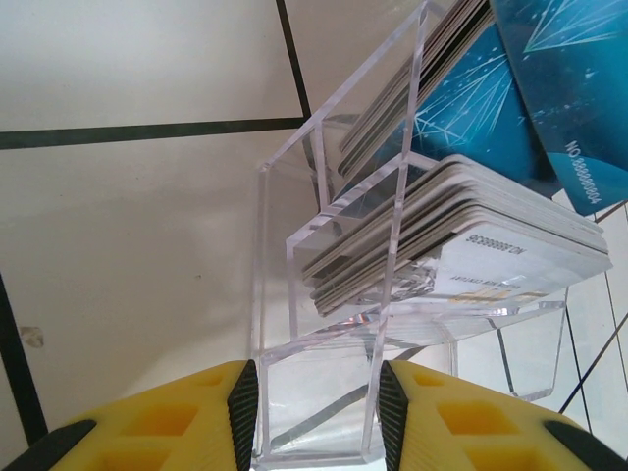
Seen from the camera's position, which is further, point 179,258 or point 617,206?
point 617,206

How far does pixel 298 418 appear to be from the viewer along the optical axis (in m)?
0.128

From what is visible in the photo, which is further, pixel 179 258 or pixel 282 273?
pixel 282 273

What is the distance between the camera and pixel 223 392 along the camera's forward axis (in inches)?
2.88

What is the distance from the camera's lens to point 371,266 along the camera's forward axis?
0.100 m

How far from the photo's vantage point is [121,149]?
0.102 m

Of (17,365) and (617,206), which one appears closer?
(17,365)

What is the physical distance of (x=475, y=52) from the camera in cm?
8.3

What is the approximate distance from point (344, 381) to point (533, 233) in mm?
83

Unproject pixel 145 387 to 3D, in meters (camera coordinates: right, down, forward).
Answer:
(-0.043, 0.039, 0.101)

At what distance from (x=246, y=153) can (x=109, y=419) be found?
8.5 cm

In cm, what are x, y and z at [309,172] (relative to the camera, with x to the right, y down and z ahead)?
(-0.1, -2.4, 14.1)

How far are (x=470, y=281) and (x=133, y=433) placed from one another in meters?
0.090

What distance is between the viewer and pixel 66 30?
97mm

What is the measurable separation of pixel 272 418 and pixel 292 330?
0.028 meters

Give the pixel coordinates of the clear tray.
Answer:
(294, 294)

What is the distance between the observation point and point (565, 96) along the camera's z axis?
8.7cm

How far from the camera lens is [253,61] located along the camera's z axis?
131 mm
